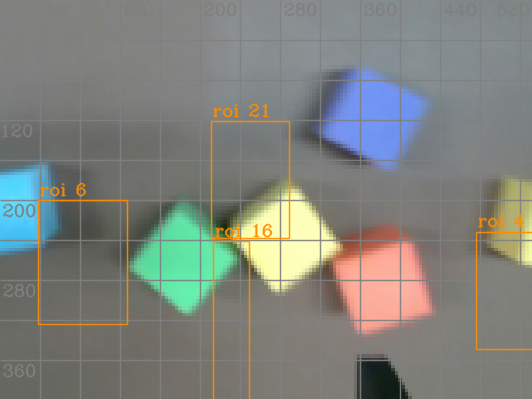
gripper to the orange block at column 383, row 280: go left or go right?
Right
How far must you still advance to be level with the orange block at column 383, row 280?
12.4 inches
